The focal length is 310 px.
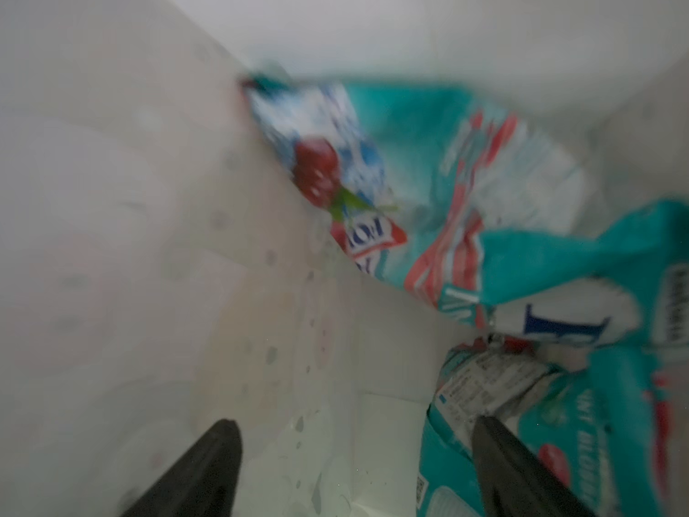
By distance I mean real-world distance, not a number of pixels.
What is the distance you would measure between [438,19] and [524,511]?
4.41 inches

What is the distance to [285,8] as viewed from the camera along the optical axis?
79 millimetres

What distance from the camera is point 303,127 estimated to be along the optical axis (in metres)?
0.090

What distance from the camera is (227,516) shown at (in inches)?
3.44

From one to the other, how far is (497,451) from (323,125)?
97 millimetres

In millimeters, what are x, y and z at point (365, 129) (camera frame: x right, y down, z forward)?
(6, -35, 90)

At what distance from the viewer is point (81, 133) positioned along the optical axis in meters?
0.068

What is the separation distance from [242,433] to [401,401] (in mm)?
113

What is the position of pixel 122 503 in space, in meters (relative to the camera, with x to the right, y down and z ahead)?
(-0.056, 0.058, 0.080)

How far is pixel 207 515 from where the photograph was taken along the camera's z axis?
0.081m

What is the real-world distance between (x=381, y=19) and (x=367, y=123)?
2.3cm

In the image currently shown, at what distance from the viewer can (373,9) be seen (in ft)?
0.250

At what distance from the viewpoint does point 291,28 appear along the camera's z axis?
0.084m

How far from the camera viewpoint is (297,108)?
0.291 ft

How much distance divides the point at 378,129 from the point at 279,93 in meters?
0.031

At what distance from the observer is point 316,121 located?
90mm

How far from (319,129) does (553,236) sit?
2.78 inches

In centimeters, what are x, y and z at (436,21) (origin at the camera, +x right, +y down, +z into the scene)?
(2.3, -5.6, 7.7)
